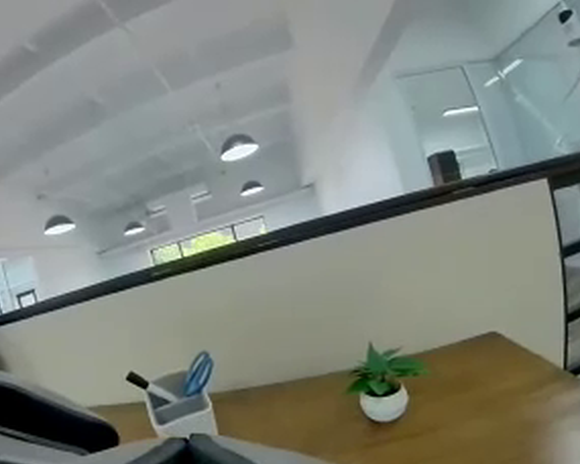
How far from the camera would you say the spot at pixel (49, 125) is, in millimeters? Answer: 3218 mm
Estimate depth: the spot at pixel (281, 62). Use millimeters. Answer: 4252 mm
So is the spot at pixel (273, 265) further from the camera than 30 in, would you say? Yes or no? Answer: No
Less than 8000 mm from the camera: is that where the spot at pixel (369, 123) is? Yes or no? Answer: Yes
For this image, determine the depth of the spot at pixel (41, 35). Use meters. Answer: 2.173 m
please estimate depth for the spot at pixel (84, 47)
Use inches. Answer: 102.1 in
